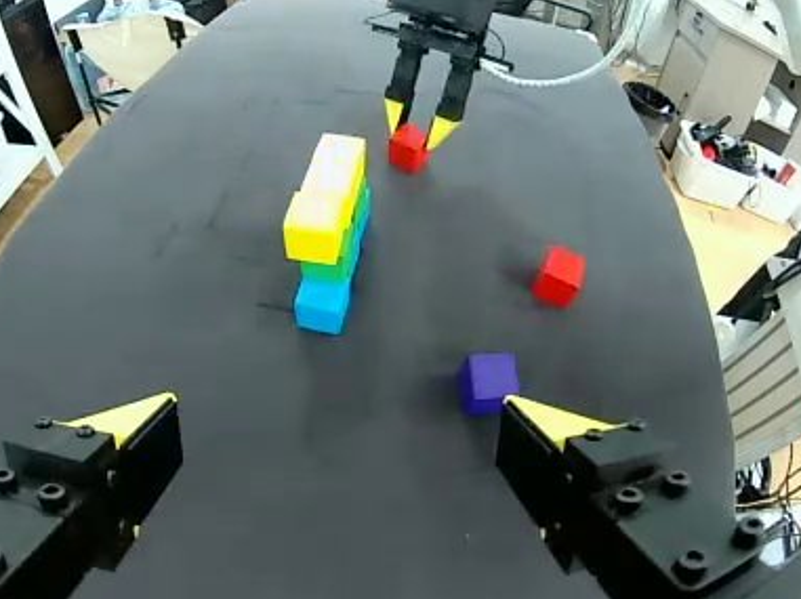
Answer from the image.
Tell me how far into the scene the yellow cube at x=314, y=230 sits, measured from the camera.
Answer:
25 cm
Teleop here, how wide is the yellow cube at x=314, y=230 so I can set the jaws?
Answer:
3 cm
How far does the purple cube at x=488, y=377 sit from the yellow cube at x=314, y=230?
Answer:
14 cm
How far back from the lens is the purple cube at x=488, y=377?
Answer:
25 cm
